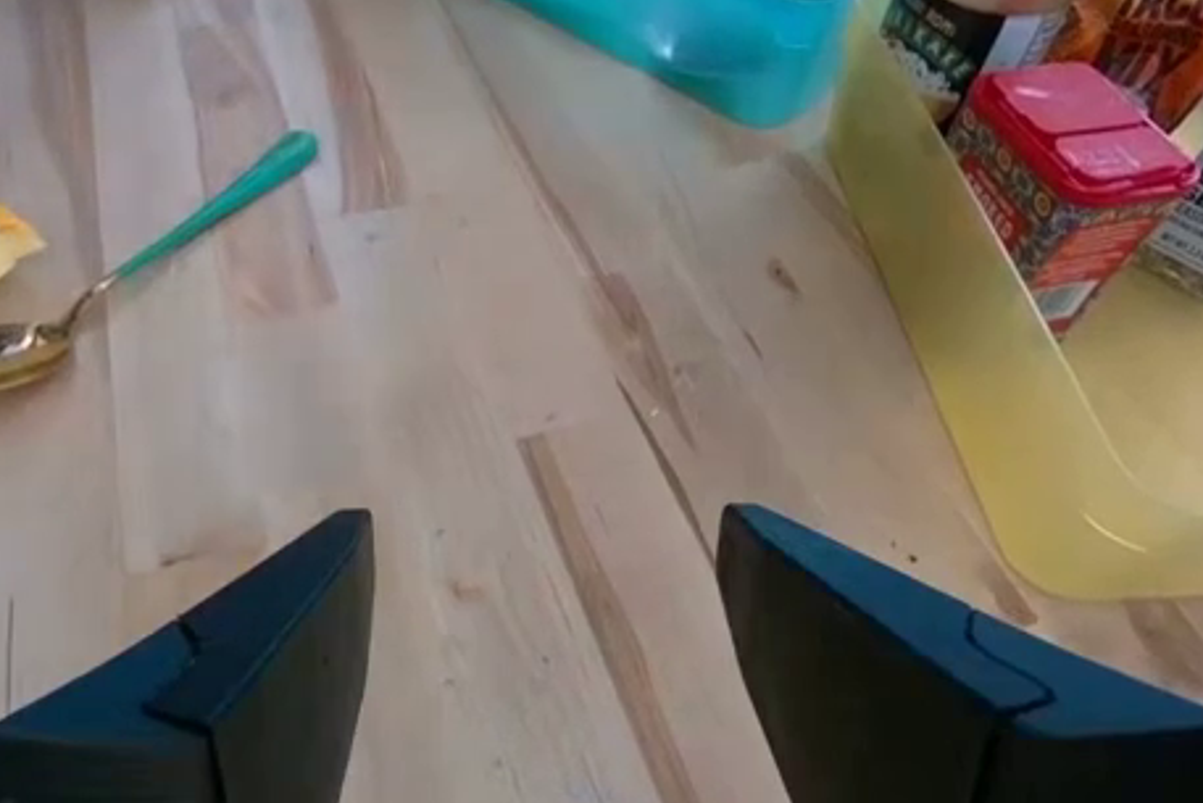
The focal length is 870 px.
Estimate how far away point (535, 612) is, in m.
0.262
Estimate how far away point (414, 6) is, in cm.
46.4
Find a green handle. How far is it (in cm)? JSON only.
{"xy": [293, 151], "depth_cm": 38.7}
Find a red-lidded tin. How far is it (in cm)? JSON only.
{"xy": [1077, 175], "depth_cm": 26.3}
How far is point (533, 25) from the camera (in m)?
0.455
